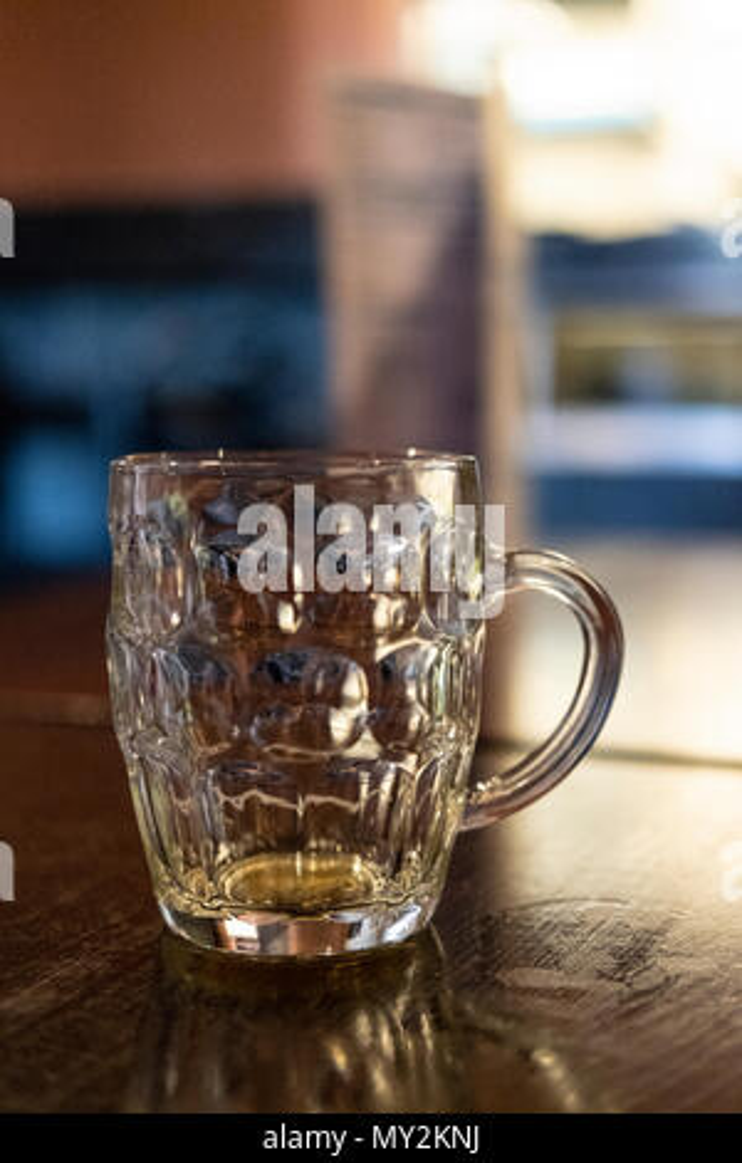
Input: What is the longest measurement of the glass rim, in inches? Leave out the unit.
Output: 3.6
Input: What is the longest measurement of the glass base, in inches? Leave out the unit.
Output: 2.4
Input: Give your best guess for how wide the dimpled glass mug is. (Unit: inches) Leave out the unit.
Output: 5.0
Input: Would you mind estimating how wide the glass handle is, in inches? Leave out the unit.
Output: 1.5
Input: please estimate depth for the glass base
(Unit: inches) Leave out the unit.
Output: 23.8
